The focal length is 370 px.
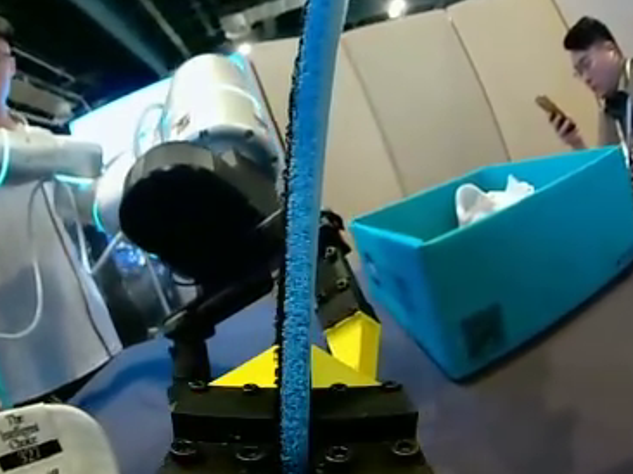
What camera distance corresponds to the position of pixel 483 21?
201.1 centimetres

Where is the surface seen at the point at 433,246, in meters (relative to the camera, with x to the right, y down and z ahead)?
(0.096, 0.009, 0.290)

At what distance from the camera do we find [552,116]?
983mm

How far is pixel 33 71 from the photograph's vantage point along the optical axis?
3.973 meters

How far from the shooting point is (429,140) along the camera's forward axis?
217.8 cm

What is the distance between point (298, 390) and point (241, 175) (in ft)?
0.544

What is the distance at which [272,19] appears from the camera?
5265 mm

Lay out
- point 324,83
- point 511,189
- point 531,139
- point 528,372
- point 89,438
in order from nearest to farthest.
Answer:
1. point 324,83
2. point 89,438
3. point 528,372
4. point 511,189
5. point 531,139

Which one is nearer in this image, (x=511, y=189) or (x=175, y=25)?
(x=511, y=189)

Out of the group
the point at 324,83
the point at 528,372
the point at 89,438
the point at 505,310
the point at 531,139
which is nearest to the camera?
the point at 324,83

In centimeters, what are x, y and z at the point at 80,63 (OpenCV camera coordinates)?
(-377.0, -274.8, 444.9)

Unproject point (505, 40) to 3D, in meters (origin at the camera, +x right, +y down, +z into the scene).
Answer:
(1.327, -1.316, 1.993)

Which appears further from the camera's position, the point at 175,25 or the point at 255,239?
the point at 175,25

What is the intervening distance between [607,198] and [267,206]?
0.363 metres

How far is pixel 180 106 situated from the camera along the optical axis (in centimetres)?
28.9

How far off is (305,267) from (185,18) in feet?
20.636

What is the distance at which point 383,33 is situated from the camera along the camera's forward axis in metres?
2.085

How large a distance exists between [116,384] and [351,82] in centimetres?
204.1

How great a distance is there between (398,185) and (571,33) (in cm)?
141.7

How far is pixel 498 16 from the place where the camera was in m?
1.961

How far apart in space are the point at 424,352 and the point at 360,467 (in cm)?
35.3

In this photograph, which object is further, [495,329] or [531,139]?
[531,139]

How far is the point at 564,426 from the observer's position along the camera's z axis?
18.9 cm
